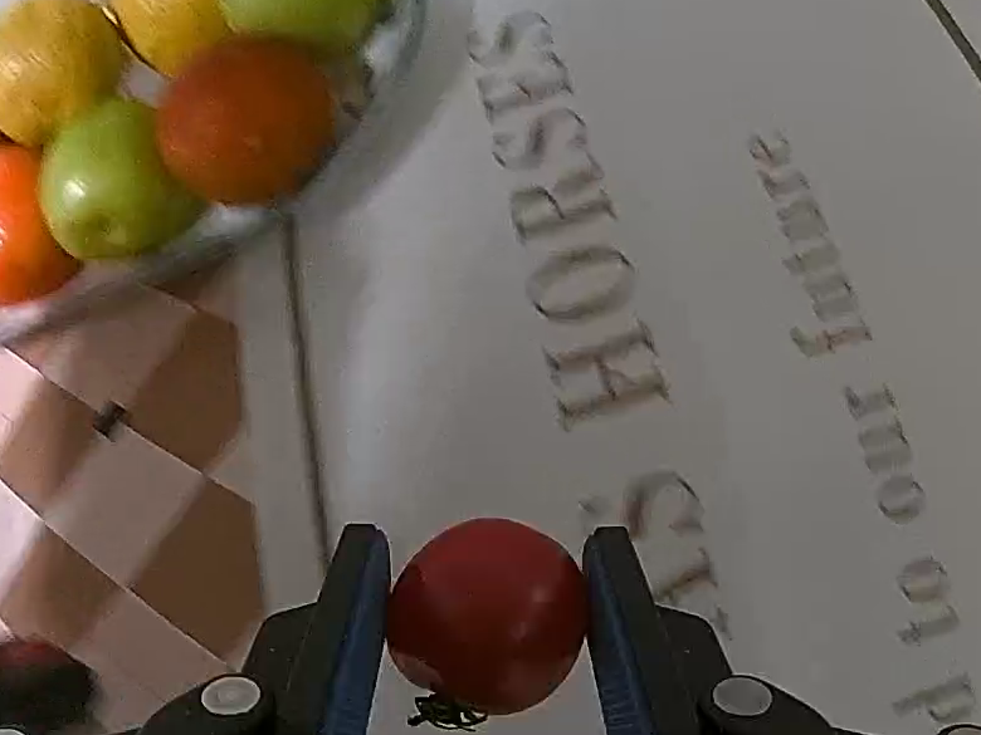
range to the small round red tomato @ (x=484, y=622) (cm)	10.3
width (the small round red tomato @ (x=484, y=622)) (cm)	2.9
